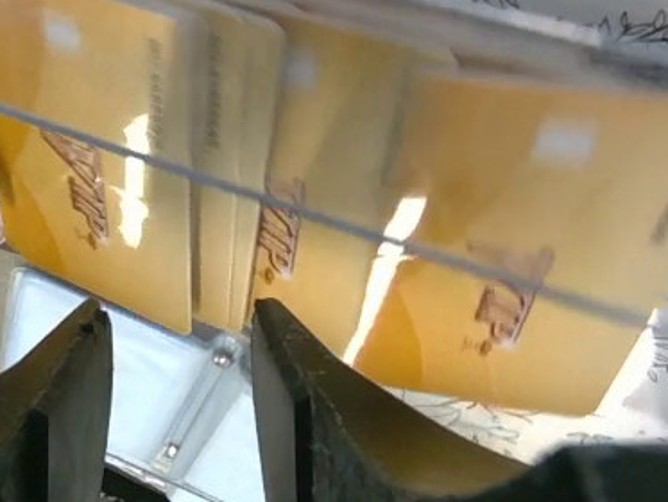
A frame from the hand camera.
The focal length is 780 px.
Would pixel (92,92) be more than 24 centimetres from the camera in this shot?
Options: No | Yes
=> No
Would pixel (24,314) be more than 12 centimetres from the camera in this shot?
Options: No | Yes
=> Yes
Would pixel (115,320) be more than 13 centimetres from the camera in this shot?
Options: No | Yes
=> Yes
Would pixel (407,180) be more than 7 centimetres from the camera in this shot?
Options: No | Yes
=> Yes
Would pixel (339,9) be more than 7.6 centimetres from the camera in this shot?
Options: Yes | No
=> Yes
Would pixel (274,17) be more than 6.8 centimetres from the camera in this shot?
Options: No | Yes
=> Yes
